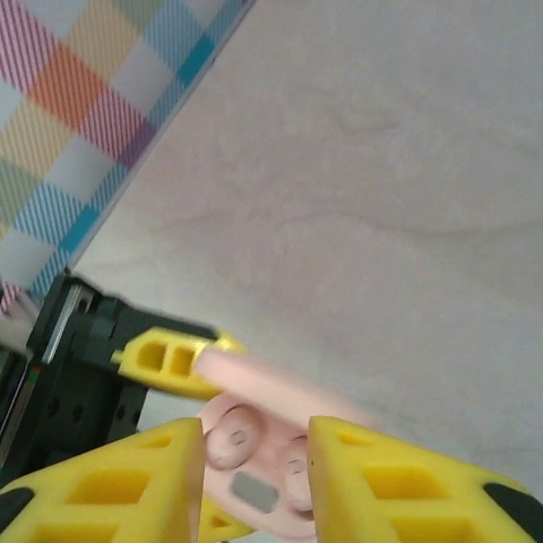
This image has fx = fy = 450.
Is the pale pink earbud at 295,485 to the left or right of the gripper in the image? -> right
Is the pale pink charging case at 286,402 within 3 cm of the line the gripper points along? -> yes
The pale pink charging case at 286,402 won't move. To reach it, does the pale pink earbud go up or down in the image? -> up
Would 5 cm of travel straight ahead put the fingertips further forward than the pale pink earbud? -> yes
